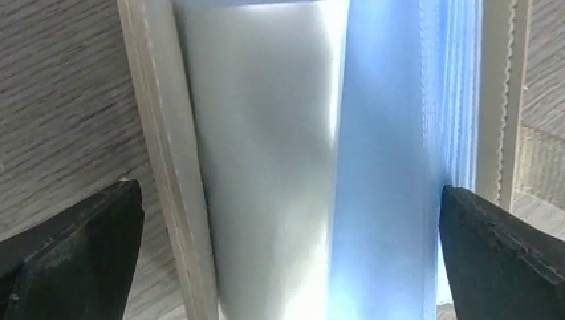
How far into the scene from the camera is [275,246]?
134 millimetres

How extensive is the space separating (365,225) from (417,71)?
3.9 cm

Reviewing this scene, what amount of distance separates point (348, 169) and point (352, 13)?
0.117ft

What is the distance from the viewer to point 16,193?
0.147 metres

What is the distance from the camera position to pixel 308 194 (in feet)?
0.429

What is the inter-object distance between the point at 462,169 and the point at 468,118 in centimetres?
1.3

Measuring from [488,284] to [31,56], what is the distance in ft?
0.378

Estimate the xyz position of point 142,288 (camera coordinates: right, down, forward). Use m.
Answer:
(-0.041, 0.037, 0.171)

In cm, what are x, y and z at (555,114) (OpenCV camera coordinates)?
(11.2, -1.8, 23.0)

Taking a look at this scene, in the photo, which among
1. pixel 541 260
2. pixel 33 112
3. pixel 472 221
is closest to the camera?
pixel 541 260

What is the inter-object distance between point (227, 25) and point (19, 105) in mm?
60

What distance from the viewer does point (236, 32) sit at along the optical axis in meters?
0.117

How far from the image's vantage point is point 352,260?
0.471 feet

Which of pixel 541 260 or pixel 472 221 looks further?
pixel 472 221

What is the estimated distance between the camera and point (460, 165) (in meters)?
0.136

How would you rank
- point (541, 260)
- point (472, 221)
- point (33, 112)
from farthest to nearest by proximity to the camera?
point (33, 112)
point (472, 221)
point (541, 260)

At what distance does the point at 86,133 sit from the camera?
150 millimetres

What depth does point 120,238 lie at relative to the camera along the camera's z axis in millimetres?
134

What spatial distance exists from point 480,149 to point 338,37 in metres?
0.046

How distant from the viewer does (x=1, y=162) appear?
0.143 m

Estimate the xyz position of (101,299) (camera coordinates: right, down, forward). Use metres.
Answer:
(-0.038, 0.029, 0.122)

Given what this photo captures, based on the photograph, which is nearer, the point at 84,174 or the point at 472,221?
the point at 472,221

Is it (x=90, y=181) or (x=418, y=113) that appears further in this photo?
(x=90, y=181)
